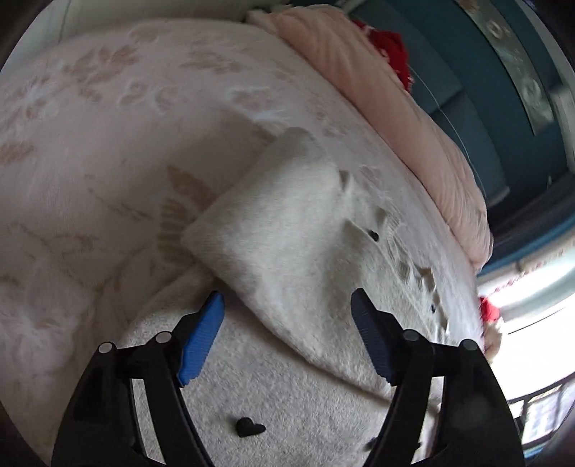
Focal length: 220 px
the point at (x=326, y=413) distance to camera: 142 millimetres
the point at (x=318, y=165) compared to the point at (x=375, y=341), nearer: the point at (x=375, y=341)
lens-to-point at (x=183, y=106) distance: 174 millimetres
